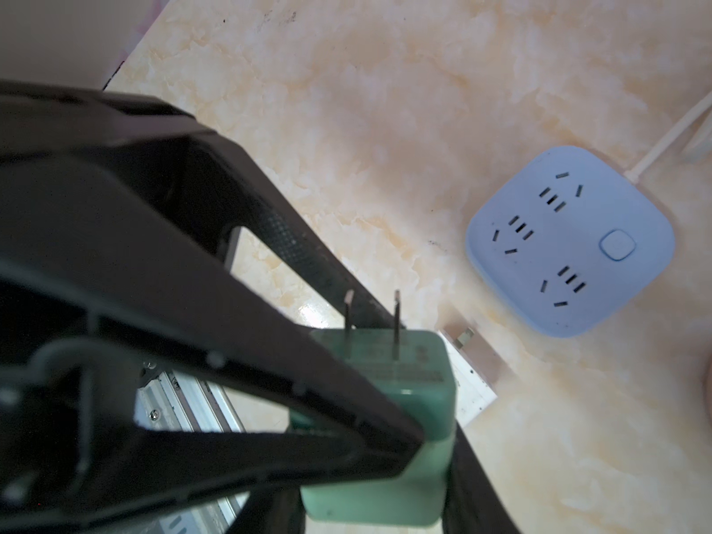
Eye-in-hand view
1. how far away is the surface at column 257, row 35 from the camera in this shot
In inches, please. Format: JSON
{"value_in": 12.8}
2. Camera distance of the white adapter at column 471, row 388, in inches? Format: JSON
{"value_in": 7.5}
3. Compute the depth of the surface at column 245, row 44 in camera coordinates. In inches, please. Format: JSON
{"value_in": 13.0}
4. Under 6 in from the camera, the surface at column 452, row 80? Format: JSON
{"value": false}
5. Give an estimate of the distance between the surface at column 245, row 44 and the white adapter at column 471, row 388. In inches, please. Format: JSON
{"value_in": 15.0}
6. Which lies at a shorter distance from the camera: the surface at column 41, row 30 or the surface at column 479, row 445? Format: JSON
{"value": "surface at column 479, row 445"}
